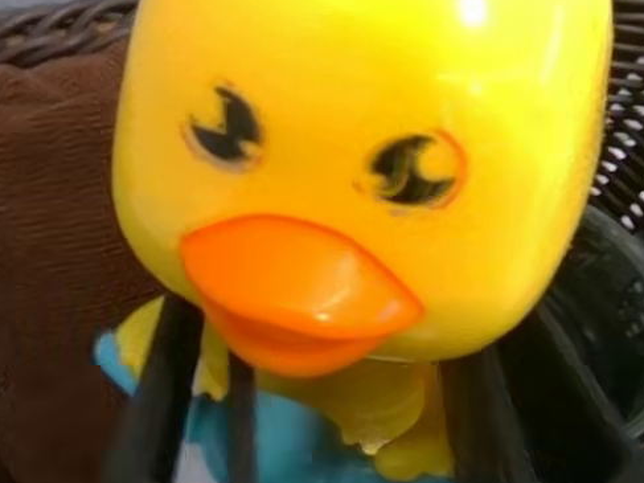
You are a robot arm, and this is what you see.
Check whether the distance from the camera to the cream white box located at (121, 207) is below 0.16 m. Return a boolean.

Not visible.

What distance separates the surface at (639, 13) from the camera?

0.245 m.

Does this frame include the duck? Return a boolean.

True

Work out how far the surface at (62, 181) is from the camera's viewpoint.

0.190 m.

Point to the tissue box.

Tissue box not visible.

